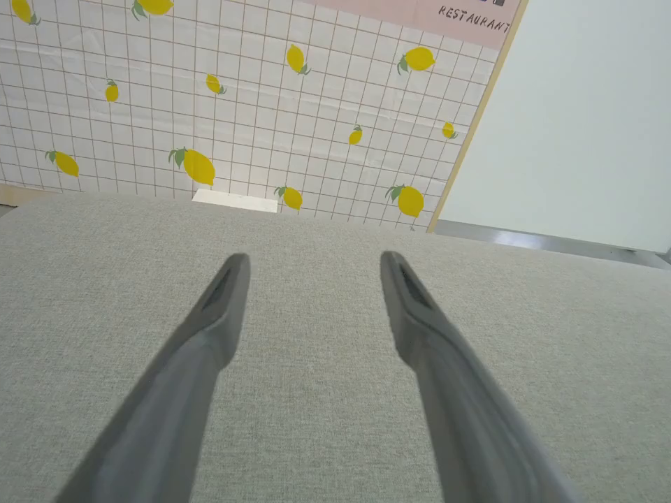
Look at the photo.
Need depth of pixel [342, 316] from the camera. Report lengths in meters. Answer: Around 0.289 m.
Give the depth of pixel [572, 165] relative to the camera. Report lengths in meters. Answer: Around 1.204 m.
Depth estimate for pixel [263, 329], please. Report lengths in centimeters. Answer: Around 25.8 cm.
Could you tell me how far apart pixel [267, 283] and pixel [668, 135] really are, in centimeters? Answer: Around 153.3 cm.
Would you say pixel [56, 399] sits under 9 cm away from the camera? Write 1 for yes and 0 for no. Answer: 0
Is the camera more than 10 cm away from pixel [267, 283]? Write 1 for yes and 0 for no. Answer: 1
